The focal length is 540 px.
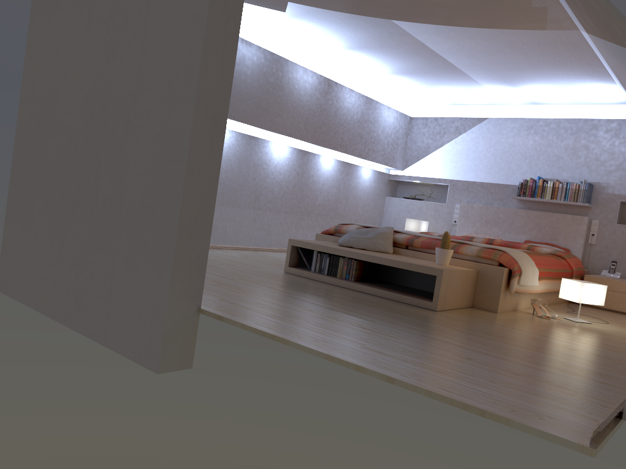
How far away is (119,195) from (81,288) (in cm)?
65

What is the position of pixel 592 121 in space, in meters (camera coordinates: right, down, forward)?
(3.45, -1.40, 6.68)

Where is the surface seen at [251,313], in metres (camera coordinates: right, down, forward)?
(-0.33, 0.42, 2.88)

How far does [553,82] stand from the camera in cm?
601

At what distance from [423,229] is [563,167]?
1946 millimetres

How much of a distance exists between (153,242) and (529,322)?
2.81 m

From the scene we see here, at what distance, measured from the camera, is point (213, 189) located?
2.79m

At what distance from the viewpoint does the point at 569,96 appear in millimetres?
6504

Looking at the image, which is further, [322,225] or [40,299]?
[322,225]

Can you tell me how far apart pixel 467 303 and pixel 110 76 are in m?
3.04

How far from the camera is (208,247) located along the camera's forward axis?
111 inches

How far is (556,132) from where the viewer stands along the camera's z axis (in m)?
6.95

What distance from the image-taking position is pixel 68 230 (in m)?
3.32

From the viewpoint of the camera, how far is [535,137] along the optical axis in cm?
710

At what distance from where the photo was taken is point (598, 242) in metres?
6.57

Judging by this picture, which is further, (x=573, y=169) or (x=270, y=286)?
(x=573, y=169)

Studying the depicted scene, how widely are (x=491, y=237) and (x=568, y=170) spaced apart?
1265mm

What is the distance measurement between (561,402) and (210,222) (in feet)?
5.90

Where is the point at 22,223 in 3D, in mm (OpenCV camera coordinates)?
(-2002, -78, 3734)

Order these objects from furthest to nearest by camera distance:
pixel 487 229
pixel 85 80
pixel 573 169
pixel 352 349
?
pixel 487 229, pixel 573 169, pixel 85 80, pixel 352 349

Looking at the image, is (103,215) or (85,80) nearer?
(103,215)

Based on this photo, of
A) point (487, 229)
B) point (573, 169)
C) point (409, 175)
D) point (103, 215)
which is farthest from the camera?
point (409, 175)

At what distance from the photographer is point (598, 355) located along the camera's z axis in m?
3.14
